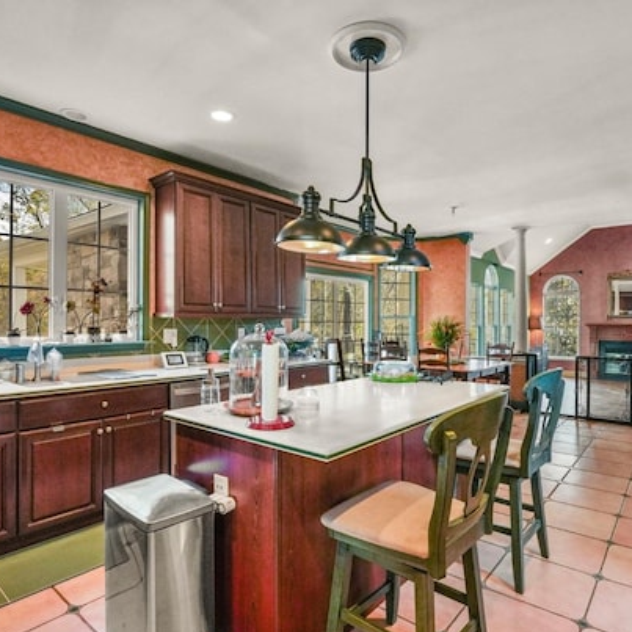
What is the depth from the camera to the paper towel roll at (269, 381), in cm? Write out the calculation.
Edge pixels: (270, 342), (269, 422)
Actual span across the line of sight: about 30.2 cm
Span in the image = sqrt((270 - 269)^2 + (422 - 342)^2) = 80 px
Focal length: about 470 px
Depth = focal length * actual span / span in the image = 470 * 30.2 / 80 = 177.4 cm
